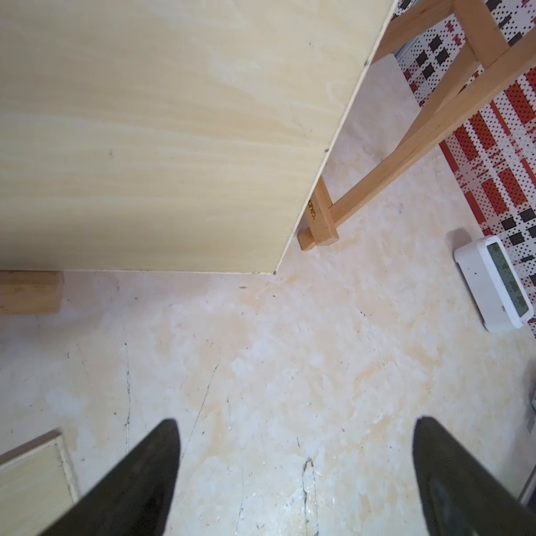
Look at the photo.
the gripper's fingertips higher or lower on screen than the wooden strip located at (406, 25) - lower
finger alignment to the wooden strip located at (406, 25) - right: 10.3 cm, up: 14.9 cm
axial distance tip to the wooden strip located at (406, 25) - 28.6 cm
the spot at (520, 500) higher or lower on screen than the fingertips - lower
